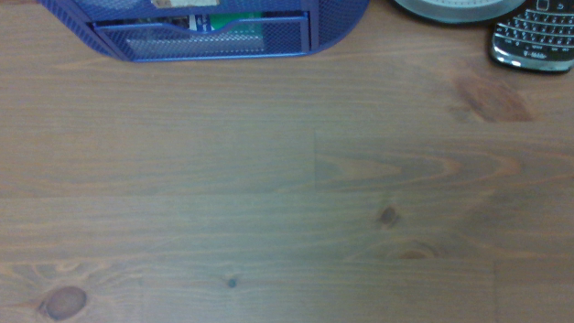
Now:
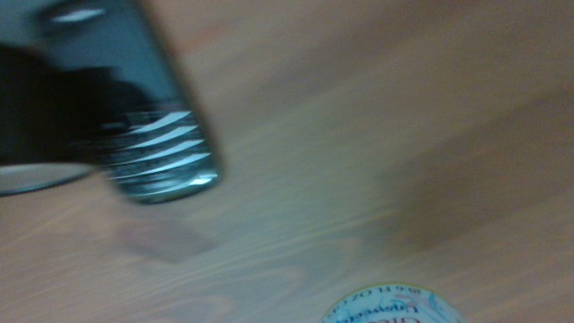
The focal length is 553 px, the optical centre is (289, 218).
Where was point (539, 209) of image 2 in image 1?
out of view
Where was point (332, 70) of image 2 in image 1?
out of view
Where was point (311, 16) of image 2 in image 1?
out of view
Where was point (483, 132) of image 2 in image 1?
out of view
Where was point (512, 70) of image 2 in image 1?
out of view
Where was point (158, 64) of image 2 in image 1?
out of view
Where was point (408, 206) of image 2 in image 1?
out of view
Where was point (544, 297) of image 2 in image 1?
out of view
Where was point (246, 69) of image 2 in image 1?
out of view
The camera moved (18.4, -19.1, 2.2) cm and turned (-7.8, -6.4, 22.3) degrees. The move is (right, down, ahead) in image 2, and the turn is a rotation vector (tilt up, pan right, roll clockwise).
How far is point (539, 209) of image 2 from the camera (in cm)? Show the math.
Match in image 1: out of view, so can't triangulate
Depth ≈ 29.4 cm
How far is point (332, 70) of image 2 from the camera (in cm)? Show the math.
Match in image 1: out of view, so can't triangulate
Depth ≈ 29.6 cm
